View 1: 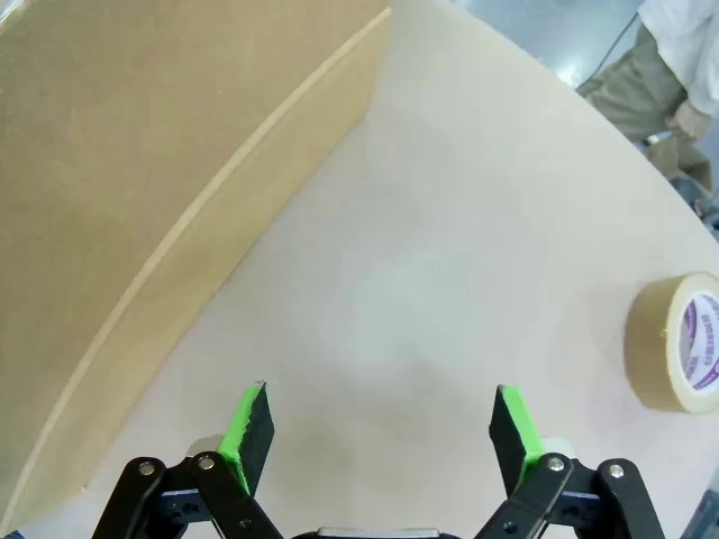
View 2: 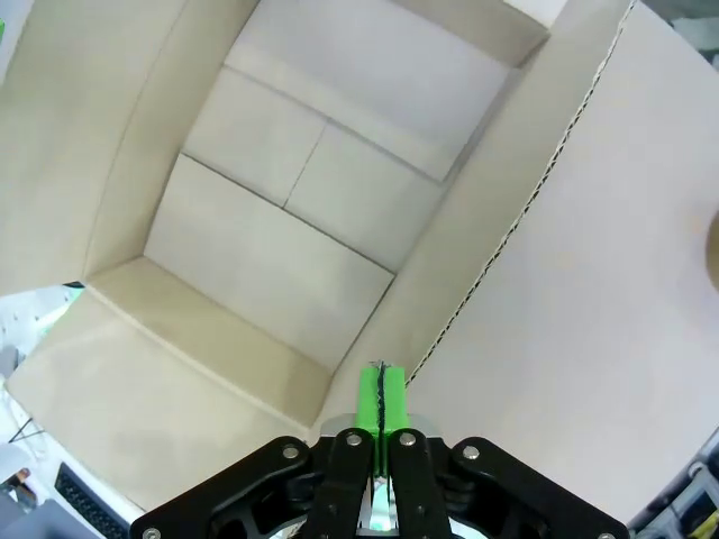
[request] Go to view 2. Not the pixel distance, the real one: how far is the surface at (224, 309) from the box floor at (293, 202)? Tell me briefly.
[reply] 13.3 cm
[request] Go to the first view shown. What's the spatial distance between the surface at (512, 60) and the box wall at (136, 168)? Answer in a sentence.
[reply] The distance is about 32.3 cm.
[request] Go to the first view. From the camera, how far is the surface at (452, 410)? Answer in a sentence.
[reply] The depth is 24.9 cm.
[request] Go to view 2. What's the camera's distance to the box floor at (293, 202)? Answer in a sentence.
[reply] The camera is 36.9 cm from the box floor at (293, 202).
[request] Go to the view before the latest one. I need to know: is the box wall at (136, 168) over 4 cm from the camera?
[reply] yep
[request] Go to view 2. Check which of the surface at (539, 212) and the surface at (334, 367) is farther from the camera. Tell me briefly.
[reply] The surface at (334, 367), I'd say.
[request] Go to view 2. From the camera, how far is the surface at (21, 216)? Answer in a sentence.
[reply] That's 21.4 cm.
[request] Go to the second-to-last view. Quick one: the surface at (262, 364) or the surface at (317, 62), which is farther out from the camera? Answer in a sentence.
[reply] The surface at (262, 364) lies farther out.
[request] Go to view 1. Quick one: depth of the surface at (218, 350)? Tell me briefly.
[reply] Depth: 23.9 cm.
